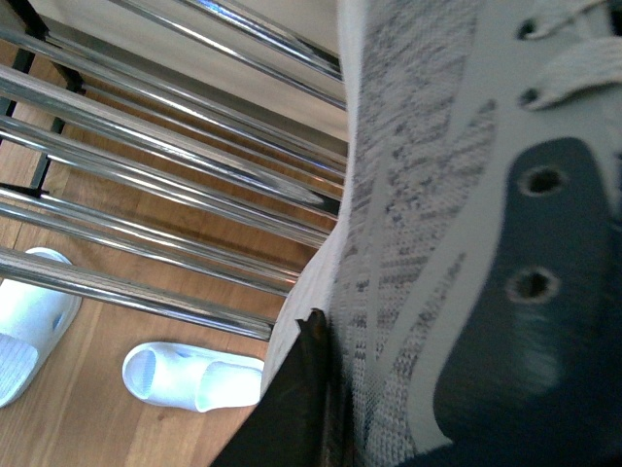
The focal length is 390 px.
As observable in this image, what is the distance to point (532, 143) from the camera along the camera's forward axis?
2.61 inches

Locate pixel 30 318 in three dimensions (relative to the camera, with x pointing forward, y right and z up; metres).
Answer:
(0.508, -0.370, -0.105)

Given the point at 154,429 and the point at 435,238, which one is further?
the point at 154,429

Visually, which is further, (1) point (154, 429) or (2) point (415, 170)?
(1) point (154, 429)

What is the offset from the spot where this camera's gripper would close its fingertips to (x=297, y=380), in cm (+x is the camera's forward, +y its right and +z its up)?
(-3.5, -1.1, -0.3)

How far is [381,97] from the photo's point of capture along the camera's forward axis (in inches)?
3.89

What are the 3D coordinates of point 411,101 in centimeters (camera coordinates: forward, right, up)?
(8.8, 2.3, 3.1)

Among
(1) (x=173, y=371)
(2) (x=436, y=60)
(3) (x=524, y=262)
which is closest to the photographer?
(3) (x=524, y=262)

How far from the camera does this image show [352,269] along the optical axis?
0.091m

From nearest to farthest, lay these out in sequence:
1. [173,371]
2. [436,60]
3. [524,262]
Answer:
1. [524,262]
2. [436,60]
3. [173,371]

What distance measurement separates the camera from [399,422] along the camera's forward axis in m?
0.067

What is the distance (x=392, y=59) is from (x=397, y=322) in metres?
0.066

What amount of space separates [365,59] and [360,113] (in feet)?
0.051

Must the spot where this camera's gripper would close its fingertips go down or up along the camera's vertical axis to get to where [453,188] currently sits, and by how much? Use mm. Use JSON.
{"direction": "up", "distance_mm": 31}

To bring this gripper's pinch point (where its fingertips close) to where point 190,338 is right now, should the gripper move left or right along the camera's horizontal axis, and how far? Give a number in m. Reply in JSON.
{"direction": "left", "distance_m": 0.198}

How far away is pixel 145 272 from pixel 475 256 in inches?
23.76

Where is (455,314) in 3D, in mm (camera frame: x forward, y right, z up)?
(65, 24, -13)

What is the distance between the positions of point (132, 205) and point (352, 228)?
0.580 meters

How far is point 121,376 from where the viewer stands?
57.6cm

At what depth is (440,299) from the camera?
6.7cm

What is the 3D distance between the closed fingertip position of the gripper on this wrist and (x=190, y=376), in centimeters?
52.6

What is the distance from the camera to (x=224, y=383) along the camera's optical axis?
0.580 m

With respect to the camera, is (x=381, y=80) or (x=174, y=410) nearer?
(x=381, y=80)

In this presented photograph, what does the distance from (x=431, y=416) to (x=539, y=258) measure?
0.030m

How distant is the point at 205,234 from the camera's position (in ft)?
2.061

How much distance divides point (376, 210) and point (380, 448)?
1.88 inches

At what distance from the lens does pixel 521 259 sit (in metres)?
0.062
